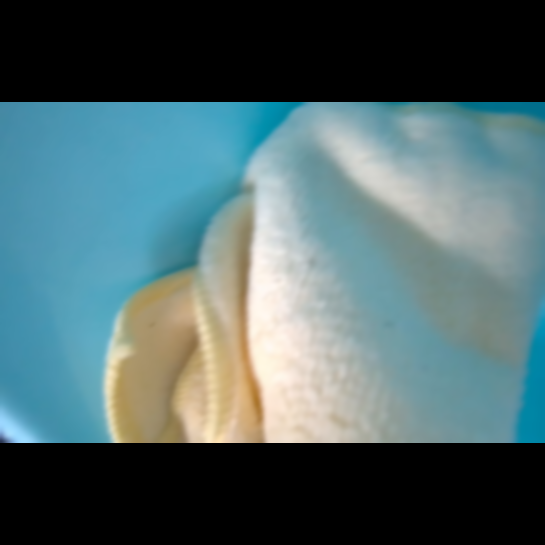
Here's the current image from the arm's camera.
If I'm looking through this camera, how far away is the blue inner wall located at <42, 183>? 57 mm
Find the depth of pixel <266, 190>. 71 mm
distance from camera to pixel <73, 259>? 72 mm
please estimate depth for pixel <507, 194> 58 mm
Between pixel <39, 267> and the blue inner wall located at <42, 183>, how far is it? 24 mm
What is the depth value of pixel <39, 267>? 70 mm
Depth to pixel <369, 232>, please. 62 mm
